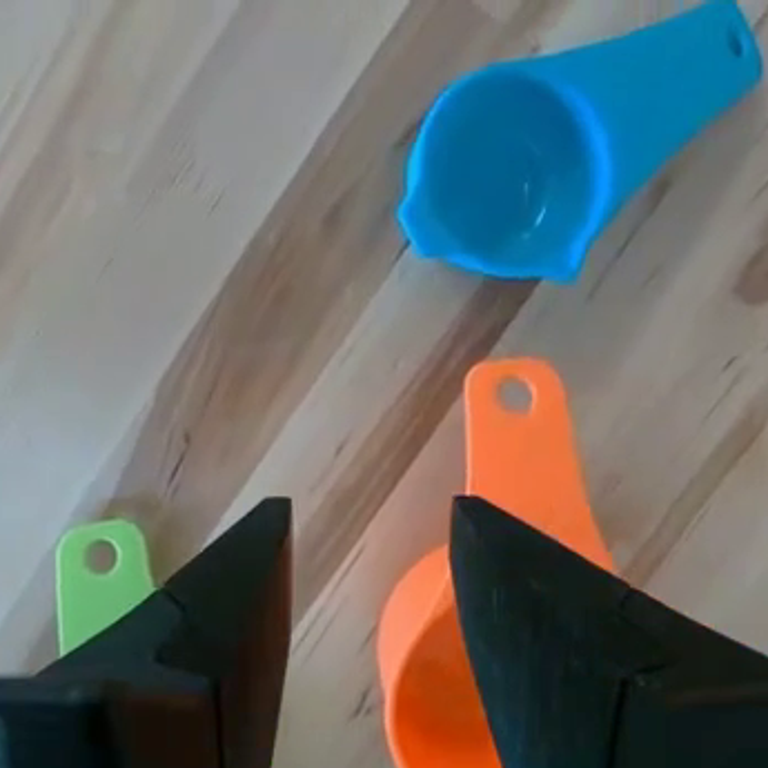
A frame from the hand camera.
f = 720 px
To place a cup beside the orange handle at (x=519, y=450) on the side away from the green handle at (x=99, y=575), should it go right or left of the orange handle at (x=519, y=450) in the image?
Right
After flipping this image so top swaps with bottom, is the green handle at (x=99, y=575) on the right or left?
Left
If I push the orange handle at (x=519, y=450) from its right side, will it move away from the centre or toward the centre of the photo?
Toward the centre
